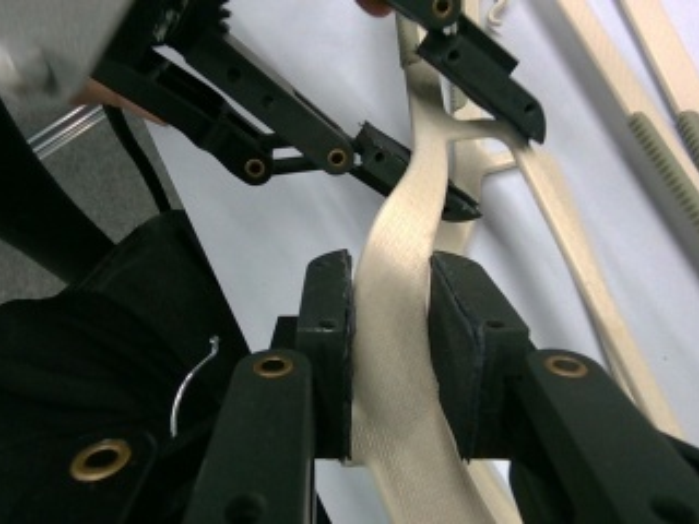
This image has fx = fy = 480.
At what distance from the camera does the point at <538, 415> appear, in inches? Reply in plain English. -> The estimated depth of the point at <538, 415> from the camera is 2.4 in.
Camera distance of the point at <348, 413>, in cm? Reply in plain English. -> The range from the camera to the point at <348, 413> is 7.5 cm.
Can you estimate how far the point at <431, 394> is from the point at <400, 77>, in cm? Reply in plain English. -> The distance of the point at <400, 77> from the point at <431, 394> is about 15.5 cm.
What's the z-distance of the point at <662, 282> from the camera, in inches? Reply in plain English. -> The point at <662, 282> appears at a camera distance of 5.8 in.
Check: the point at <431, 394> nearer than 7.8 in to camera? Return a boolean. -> true
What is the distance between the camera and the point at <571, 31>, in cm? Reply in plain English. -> Along the camera's viewing axis, the point at <571, 31> is 19.0 cm out.
